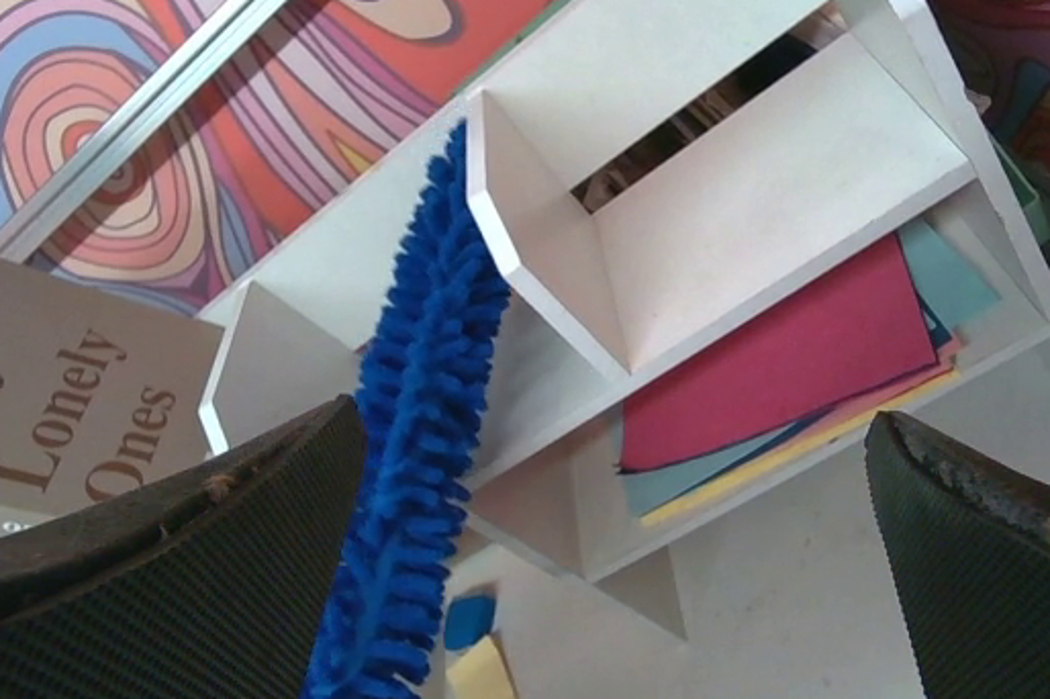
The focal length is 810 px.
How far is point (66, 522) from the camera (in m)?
0.090
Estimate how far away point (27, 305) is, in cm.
44.0
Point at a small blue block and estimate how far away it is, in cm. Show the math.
Position in the image: (472, 612)
Endpoints: (469, 595), (469, 646)
Span in the image = 646 - 595 = 51 px
Actual span ~ 4.4 cm
Distance = focal length * actual span / span in the image = 810 * 4.4 / 51 = 69.9 cm
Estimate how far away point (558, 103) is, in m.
0.443
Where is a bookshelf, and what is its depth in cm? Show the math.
Position in the image: (863, 142)
Endpoints: (473, 512), (971, 108)
Span in the image = sqrt((971 - 473)**2 + (512 - 108)**2) = 641 px
Actual span ~ 32.7 cm
Distance = focal length * actual span / span in the image = 810 * 32.7 / 641 = 41.3 cm
